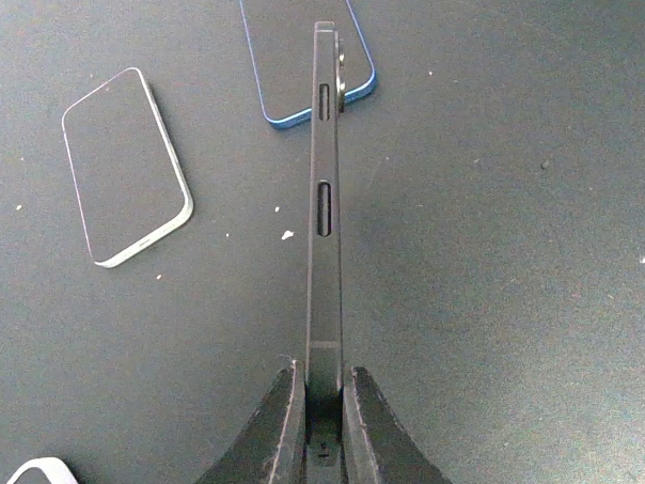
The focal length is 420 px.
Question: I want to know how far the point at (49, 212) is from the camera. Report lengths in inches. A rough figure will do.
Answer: 11

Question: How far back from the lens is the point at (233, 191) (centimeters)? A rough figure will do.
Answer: 25

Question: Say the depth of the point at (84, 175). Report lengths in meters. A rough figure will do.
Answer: 0.28

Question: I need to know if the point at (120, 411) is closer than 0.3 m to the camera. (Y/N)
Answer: Y

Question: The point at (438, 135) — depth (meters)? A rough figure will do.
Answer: 0.22

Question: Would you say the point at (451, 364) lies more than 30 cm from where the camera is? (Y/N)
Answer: N

